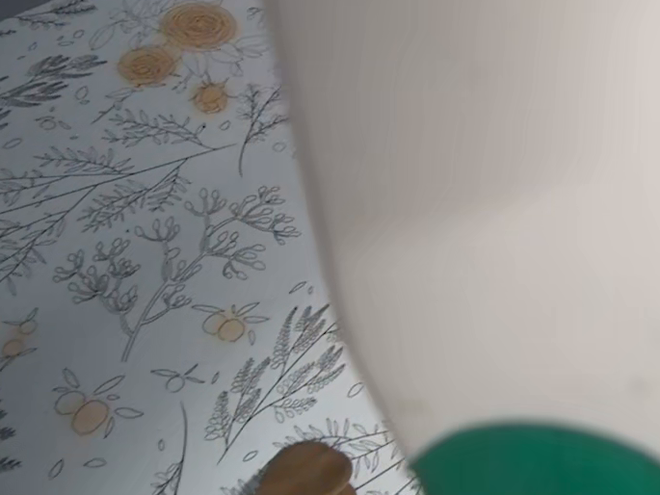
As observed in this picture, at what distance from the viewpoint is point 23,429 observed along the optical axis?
1.028 ft

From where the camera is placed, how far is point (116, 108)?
39.5 centimetres

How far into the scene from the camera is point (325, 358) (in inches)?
12.84

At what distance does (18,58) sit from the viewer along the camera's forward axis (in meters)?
0.409

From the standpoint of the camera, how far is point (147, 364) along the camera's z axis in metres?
0.326

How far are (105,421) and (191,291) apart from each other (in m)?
0.059

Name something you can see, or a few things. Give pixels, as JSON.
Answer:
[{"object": "brush", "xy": [557, 46]}]

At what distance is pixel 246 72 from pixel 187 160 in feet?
0.217

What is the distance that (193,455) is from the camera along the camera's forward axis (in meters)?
0.306

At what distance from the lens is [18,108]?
15.44 inches

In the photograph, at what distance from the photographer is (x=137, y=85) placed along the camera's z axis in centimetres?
40.4

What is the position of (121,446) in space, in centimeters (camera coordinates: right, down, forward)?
(-7.4, 7.2, 30.9)

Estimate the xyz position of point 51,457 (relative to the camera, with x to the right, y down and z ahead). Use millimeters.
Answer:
(-97, 73, 308)

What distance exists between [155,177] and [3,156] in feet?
0.212
